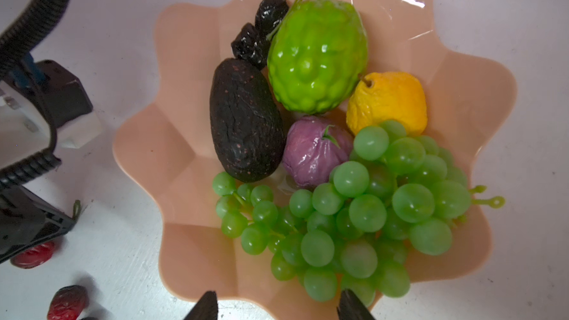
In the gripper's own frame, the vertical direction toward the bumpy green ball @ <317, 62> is up.
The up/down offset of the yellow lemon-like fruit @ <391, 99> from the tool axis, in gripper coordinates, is 6.9 centimeters up.
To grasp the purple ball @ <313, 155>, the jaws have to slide right.
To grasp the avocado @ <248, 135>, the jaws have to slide left.
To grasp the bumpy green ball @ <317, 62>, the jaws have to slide right.
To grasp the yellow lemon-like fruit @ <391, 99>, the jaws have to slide right.
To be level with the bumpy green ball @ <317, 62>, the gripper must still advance 8.5 centimeters.
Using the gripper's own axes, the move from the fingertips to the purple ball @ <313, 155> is 2.5 centimeters right, 3.5 centimeters up and 7.6 centimeters forward.
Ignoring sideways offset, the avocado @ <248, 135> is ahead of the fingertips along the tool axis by 8.2 centimeters.
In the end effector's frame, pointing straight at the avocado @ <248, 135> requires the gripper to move up.
